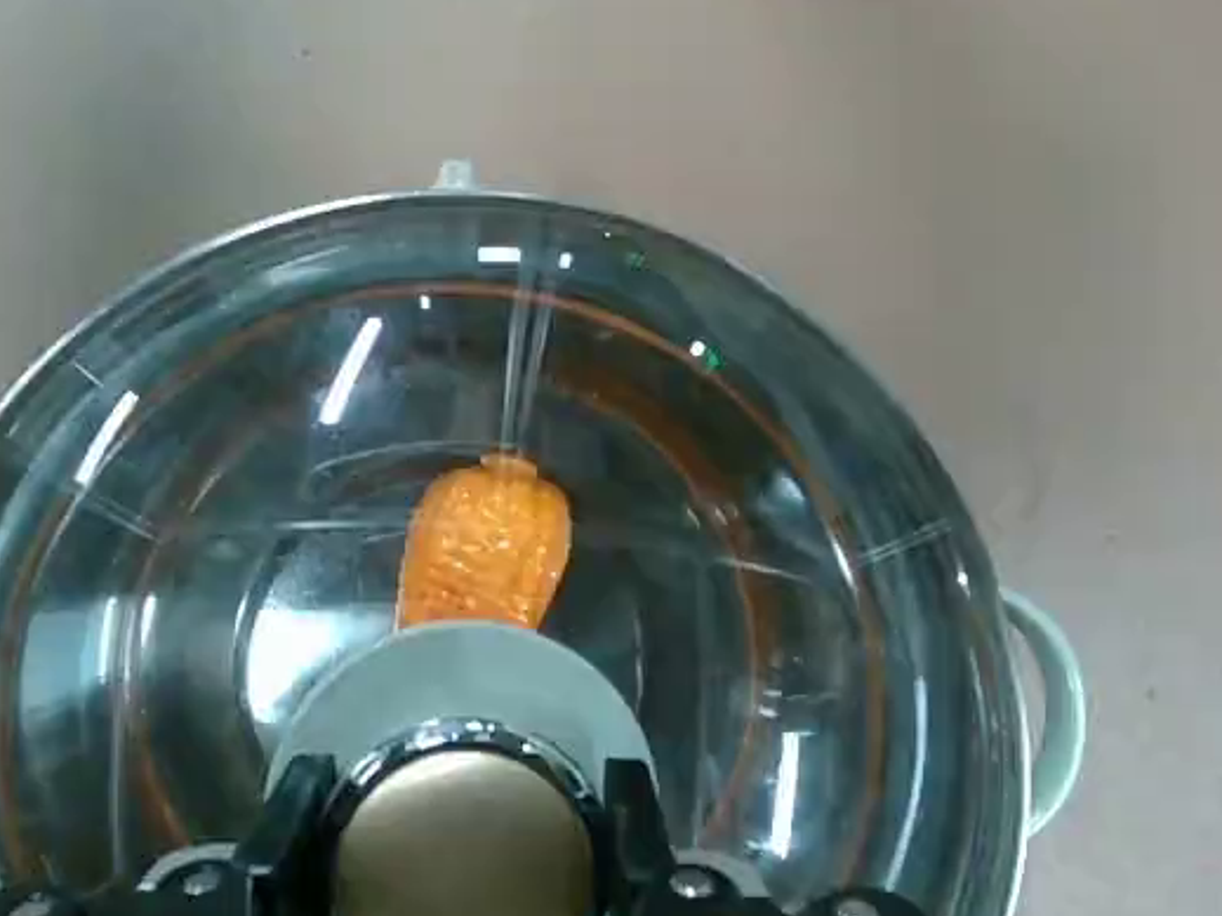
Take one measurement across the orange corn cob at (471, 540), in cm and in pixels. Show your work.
Real span: about 4.6 cm
Edge pixels: (406, 540), (570, 540)
Span in the image = 570 - 406 = 164 px
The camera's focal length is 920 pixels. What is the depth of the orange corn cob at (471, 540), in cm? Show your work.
Distance = focal length * real span / span in the image = 920 * 4.6 / 164 = 25.8 cm
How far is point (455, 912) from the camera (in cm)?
13.2
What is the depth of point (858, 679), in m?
0.238
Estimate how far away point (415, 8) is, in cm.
33.0
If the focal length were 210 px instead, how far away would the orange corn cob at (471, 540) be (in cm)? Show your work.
Distance = focal length * real span / span in the image = 210 * 4.6 / 164 = 5.9 cm
